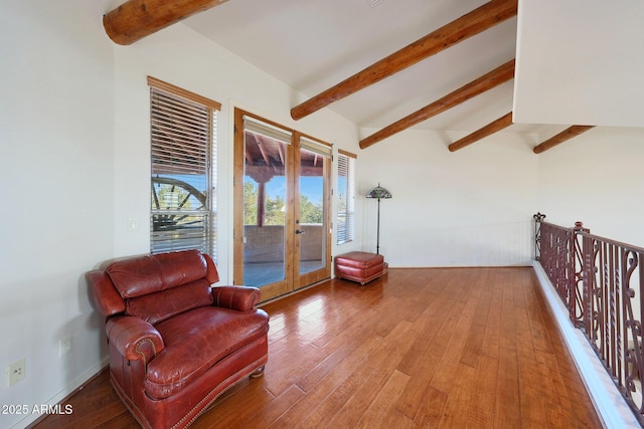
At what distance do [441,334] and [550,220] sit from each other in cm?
479

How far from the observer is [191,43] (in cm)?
242

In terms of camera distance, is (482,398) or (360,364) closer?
(482,398)

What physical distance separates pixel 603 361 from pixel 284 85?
13.7 feet

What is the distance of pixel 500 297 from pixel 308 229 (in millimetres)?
3001

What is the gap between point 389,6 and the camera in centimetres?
222

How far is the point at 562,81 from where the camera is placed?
8.11 ft

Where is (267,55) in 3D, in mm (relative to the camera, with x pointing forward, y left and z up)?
(2855, 627, 1817)

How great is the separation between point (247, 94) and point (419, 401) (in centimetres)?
334

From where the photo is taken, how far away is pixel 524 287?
4082 mm

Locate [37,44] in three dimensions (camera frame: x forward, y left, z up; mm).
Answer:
(1473, 1676, 1003)

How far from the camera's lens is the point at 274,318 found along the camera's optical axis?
286cm

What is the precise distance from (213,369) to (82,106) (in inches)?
77.6

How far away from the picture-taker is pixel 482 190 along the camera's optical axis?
5.56 metres

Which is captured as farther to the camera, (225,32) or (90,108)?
(225,32)

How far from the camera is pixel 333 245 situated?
4555mm

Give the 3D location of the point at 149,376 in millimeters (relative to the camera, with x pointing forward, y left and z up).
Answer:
(1252, 865, -812)

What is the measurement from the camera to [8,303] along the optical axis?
1351 mm

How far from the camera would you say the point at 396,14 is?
2322mm

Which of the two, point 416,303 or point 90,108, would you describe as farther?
point 416,303

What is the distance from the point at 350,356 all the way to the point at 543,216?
571 centimetres

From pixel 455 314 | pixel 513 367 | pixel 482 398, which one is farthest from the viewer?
pixel 455 314

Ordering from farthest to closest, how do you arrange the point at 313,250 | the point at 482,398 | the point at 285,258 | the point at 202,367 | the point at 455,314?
the point at 313,250 → the point at 285,258 → the point at 455,314 → the point at 482,398 → the point at 202,367
